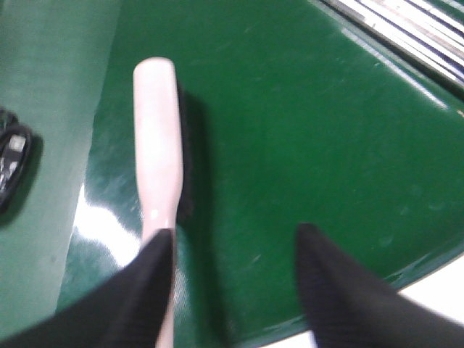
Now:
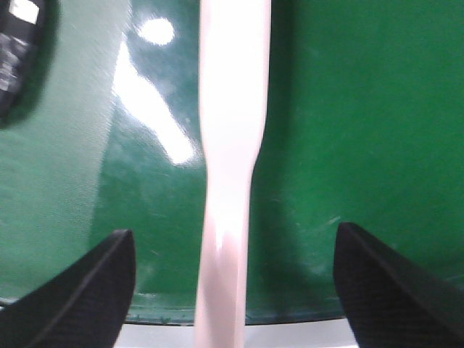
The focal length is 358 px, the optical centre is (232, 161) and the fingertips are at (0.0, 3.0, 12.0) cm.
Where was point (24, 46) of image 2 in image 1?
[13, 166]
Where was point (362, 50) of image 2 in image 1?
[252, 136]
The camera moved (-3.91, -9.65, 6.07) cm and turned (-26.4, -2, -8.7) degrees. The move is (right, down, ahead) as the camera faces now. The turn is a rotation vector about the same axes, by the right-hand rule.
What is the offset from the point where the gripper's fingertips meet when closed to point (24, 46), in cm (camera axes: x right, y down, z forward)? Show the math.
In image 1: (13, 166)
Lens distortion: small
With the camera's turn undone = (13, 166) rotated by (26.4, 2, 8.7) degrees = (18, -46)
Shift in y = -46 - 46 = -92 px
Pixels from centre = -46 - 161 = -207 px
Depth = (focal length * move down - pixels from centre * move ahead) / shift = (358 * (-9.65) - (-207) * 6.07) / (-92) = (-3454.7 - (-1256.49)) / (-92) = -2198.21 / (-92) = 23.9 cm
Right of the camera = (x - centre x) * depth / focal length = (24 - 232) * 23.9 / 358 = -13.9 cm
Down from the camera = (y - centre y) * depth / focal length = (46 - 161) * 23.9 / 358 = -7.7 cm
Offset = (right, down, depth) - fingertips = (-13.9, -7.7, 23.9) - (0.0, 3.0, 12.0) = (-13.9, -10.7, 11.9) cm
Is that point where the fingertips would close? no
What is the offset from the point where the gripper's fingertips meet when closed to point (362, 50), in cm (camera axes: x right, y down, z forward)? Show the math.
In image 1: (252, 136)
Lens distortion: small
With the camera's turn undone = (252, 136) rotated by (26.4, 2, 8.7) degrees = (287, -43)
Shift in y = -43 - 50 = -93 px
Pixels from centre = -43 - 161 = -204 px
Depth = (focal length * move down - pixels from centre * move ahead) / shift = (358 * (-9.65) - (-204) * 6.07) / (-93) = (-3454.7 - (-1238.28)) / (-93) = -2216.42 / (-93) = 23.8 cm
Right of the camera = (x - centre x) * depth / focal length = (362 - 232) * 23.8 / 358 = 8.6 cm
Down from the camera = (y - centre y) * depth / focal length = (50 - 161) * 23.8 / 358 = -7.4 cm
Offset = (right, down, depth) - fingertips = (8.6, -7.4, 23.8) - (0.0, 3.0, 12.0) = (8.6, -10.4, 11.8) cm
Is that point where the fingertips would close? no
